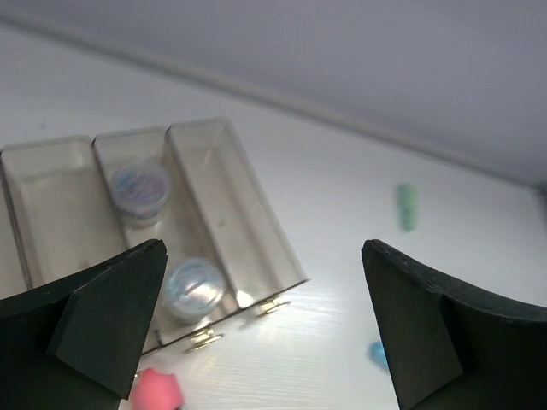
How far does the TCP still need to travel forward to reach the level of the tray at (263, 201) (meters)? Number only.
0.212
